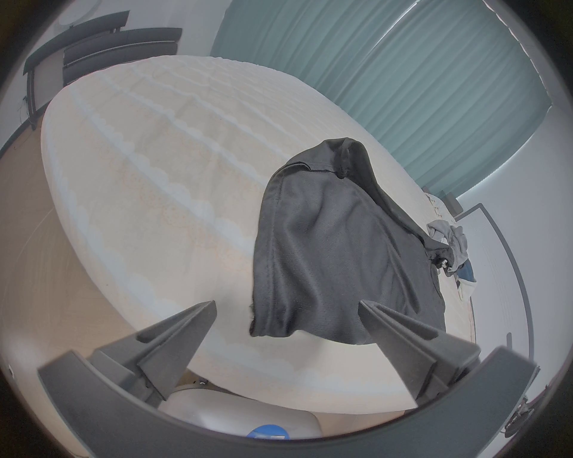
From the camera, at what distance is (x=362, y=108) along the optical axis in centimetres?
111.5

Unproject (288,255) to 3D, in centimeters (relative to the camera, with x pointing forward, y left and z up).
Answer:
(13.1, -0.2, -2.3)

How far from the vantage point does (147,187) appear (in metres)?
0.102

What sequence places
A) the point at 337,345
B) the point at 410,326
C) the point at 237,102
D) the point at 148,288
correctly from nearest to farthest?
the point at 410,326, the point at 148,288, the point at 337,345, the point at 237,102

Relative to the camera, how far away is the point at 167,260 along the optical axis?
0.089m

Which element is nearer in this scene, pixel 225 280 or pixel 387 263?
pixel 225 280

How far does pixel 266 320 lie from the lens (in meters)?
0.098

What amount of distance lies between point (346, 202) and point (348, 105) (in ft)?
5.005

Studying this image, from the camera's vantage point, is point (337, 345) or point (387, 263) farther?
point (387, 263)

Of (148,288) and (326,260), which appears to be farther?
(326,260)

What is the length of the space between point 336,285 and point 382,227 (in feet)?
0.578

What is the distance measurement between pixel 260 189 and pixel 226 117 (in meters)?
0.150

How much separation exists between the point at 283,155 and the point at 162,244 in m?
0.191

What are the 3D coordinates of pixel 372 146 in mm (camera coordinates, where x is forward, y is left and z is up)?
(671, -444, 419)

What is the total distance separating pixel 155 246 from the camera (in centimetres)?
8.9

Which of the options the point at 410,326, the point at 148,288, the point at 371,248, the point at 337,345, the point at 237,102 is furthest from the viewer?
the point at 237,102

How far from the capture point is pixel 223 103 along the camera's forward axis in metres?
0.215

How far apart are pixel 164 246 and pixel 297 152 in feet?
0.740

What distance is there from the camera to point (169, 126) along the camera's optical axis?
0.139 m

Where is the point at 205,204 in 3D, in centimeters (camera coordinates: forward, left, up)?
(12.3, 6.9, 2.0)

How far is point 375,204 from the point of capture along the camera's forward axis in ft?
0.910

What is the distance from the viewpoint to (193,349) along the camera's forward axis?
61mm

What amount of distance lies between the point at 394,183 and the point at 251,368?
2.142ft
